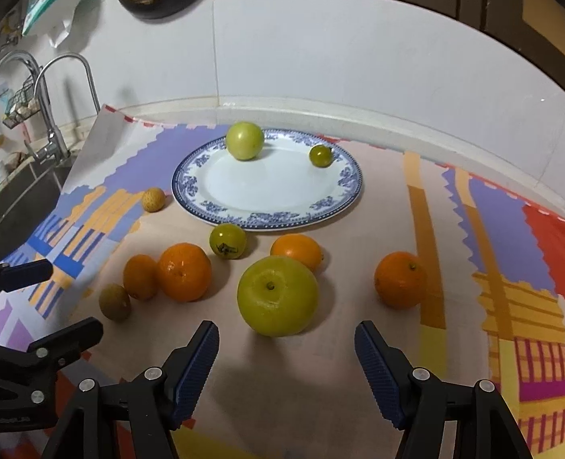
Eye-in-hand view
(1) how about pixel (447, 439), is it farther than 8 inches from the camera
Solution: No
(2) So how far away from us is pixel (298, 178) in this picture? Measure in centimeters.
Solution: It's 28.1 centimeters away.
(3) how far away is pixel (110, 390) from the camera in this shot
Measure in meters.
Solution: That's 0.056 meters.
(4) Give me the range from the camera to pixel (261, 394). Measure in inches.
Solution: Maybe 4.9 inches.
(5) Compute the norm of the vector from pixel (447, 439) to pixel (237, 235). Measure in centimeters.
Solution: Around 21.6 centimeters, point to point.
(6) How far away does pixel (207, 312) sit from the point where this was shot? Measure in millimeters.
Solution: About 163 millimeters from the camera.
